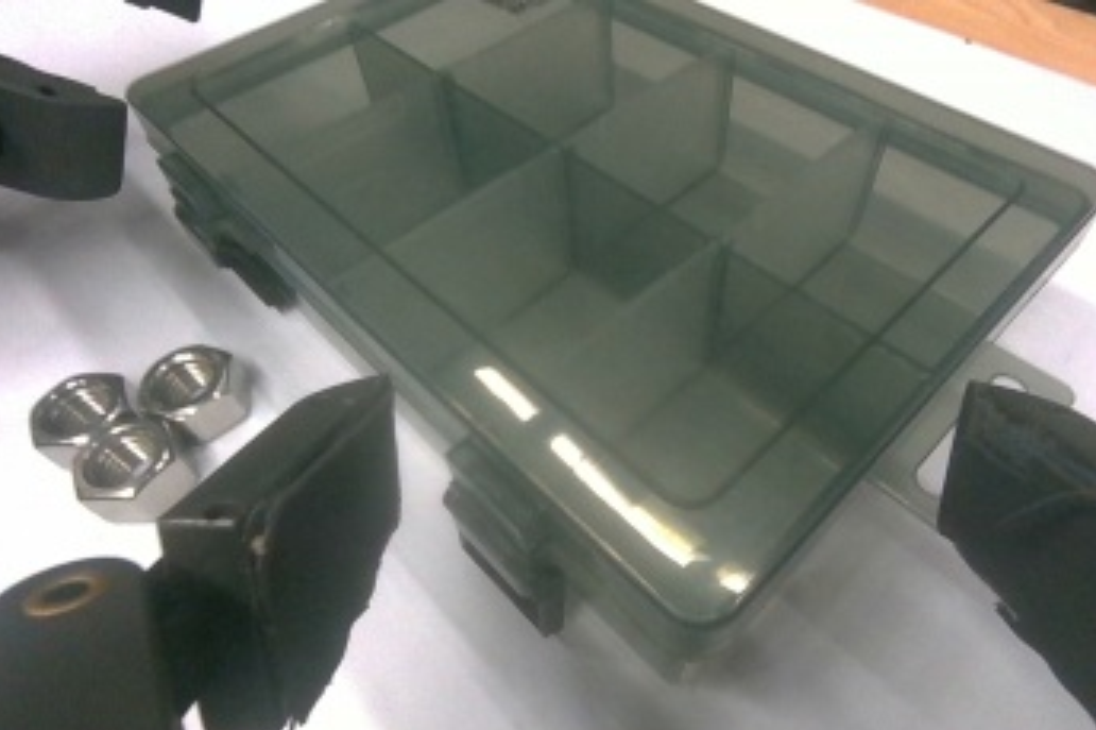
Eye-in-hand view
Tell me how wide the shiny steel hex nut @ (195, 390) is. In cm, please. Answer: 2.4
